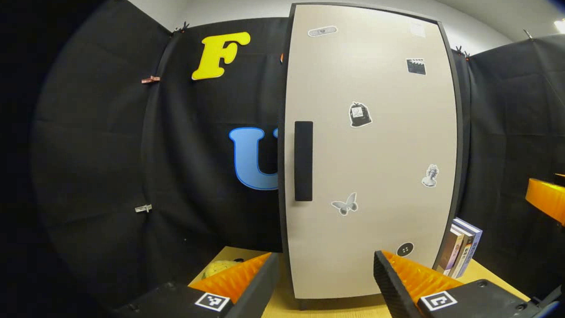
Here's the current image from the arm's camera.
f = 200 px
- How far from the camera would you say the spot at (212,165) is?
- about 0.93 metres
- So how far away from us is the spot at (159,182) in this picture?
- about 0.91 metres
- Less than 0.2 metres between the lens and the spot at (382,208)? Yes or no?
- no
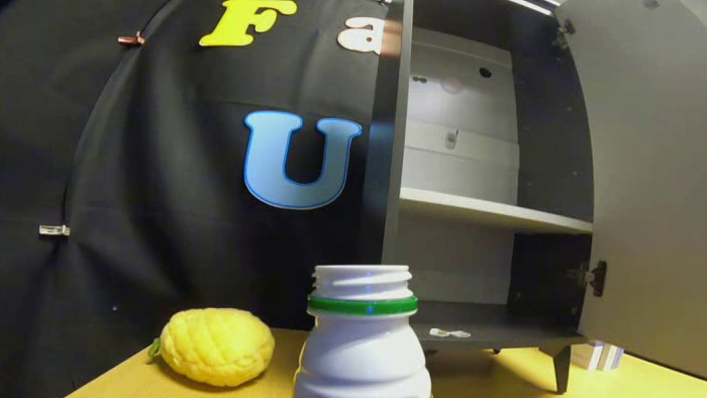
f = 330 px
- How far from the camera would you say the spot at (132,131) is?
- about 0.79 metres
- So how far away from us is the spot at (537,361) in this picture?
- about 0.59 metres
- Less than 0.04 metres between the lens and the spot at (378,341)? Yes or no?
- no
